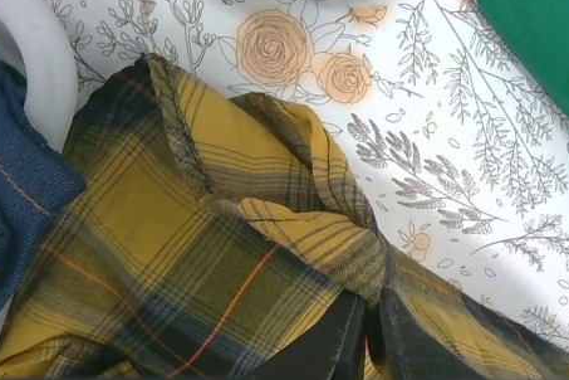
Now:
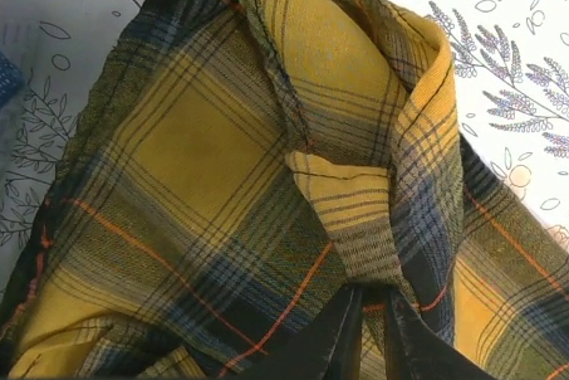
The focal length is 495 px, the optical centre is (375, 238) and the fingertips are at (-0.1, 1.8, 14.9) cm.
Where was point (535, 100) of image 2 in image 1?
[431, 185]
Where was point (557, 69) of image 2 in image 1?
[446, 164]
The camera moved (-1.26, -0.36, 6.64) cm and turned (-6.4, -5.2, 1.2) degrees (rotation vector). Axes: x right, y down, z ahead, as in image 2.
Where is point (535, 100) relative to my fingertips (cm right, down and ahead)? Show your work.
Match in image 1: (431, 185)
Lens distortion: small
Corrected for the turn = (431, 185) rotated by (6.4, 5.2, -1.2) degrees = (477, 125)
Shift in x = 477 - 535 = -58 px
Pixels from centre = 477 - 375 = 102 px
Depth = (focal length * move right - pixels from centre * move ahead) / shift = (495 * (-1.26) - 102 * 6.64) / (-58) = (-623.7 - 677.28) / (-58) = -1300.98 / (-58) = 22.4 cm
Right of the camera = (x - centre x) * depth / focal length = (535 - 375) * 22.4 / 495 = 7.2 cm
Down from the camera = (y - centre y) * depth / focal length = (100 - 238) * 22.4 / 495 = -6.2 cm
From the fingertips = (right, down, depth) - fingertips = (7.2, -6.2, 22.4) - (-0.1, 1.8, 14.9) = (7.3, -8.0, 7.5) cm
Would the fingertips close on that exact spot? no
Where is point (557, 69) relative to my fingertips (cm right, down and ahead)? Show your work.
Match in image 1: (446, 164)
Lens distortion: small
Corrected for the turn = (446, 164) rotated by (6.4, 5.2, -1.2) degrees = (493, 102)
Shift in x = 493 - 557 = -64 px
Pixels from centre = 493 - 375 = 118 px
Depth = (focal length * move right - pixels from centre * move ahead) / shift = (495 * (-1.26) - 118 * 6.64) / (-64) = (-623.7 - 783.52) / (-64) = -1407.22 / (-64) = 22.0 cm
Right of the camera = (x - centre x) * depth / focal length = (557 - 375) * 22.0 / 495 = 8.1 cm
Down from the camera = (y - centre y) * depth / focal length = (69 - 238) * 22.0 / 495 = -7.5 cm
From the fingertips = (right, down, depth) - fingertips = (8.1, -7.5, 22.0) - (-0.1, 1.8, 14.9) = (8.2, -9.3, 7.1) cm
Would the fingertips close on that exact spot? no
